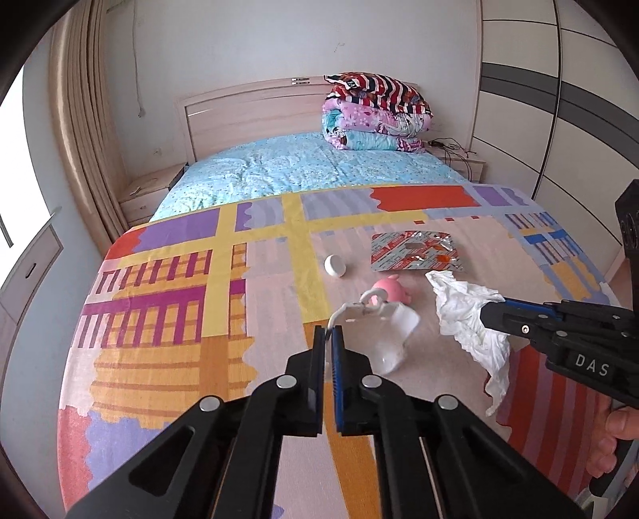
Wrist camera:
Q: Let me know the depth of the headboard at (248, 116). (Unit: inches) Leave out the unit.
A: 55.4
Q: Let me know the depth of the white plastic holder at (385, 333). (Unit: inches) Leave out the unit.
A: 5.9
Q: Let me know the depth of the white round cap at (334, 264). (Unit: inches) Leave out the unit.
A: 8.9
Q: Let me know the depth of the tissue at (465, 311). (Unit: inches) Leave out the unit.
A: 6.1
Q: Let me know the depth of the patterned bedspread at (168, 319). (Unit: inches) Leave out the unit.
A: 7.6
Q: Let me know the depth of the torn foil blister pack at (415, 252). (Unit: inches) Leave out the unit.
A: 9.0
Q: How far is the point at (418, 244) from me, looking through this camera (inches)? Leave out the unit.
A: 9.3
